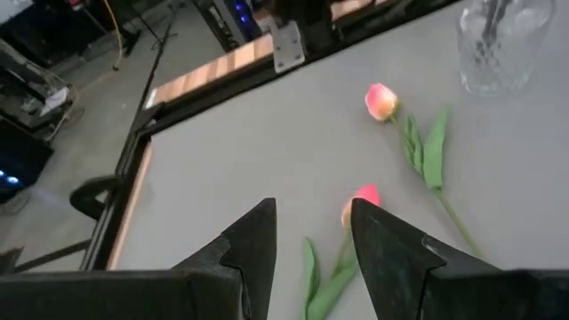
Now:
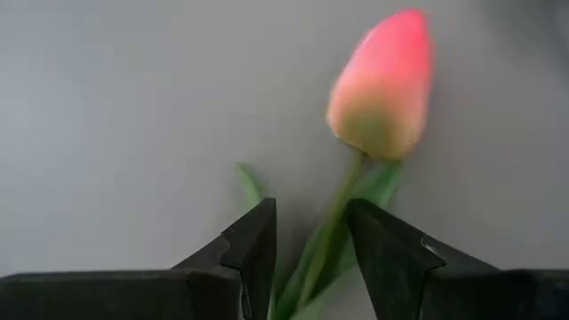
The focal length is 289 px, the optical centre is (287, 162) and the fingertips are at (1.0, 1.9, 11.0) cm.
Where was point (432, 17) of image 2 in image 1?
[378, 186]
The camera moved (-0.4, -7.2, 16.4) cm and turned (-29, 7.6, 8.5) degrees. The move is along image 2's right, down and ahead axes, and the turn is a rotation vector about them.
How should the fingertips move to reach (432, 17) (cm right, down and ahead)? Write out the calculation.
Same point in image 1: (378, 186)
Lens distortion: small
With the camera's turn undone = (378, 186) rotated by (29, -7.6, -8.5) degrees = (335, 21)
Disparity in x = 335 − 432 = -97 px
Pixels from centre = 335 − 287 = 48 px
Depth = (focal length × move right − pixels from centre × move ahead) ÷ disparity = (289 × (-0.4) − 48 × 16.4) ÷ (-97) = (-115.6 − 787.2) ÷ (-97) = -902.8 ÷ (-97) = 9.3 cm
Right of the camera = (x − centre x) × depth ÷ focal length = (432 − 287) × 9.3 ÷ 289 = 4.7 cm
Down from the camera = (y − centre y) × depth ÷ focal length = (17 − 162) × 9.3 ÷ 289 = -4.7 cm
From the fingertips = (right, down, depth) − fingertips = (4.7, -4.7, 9.3) − (1.0, 1.9, 11.0) = (3.7, -6.6, -1.7) cm
Between the fingers? no
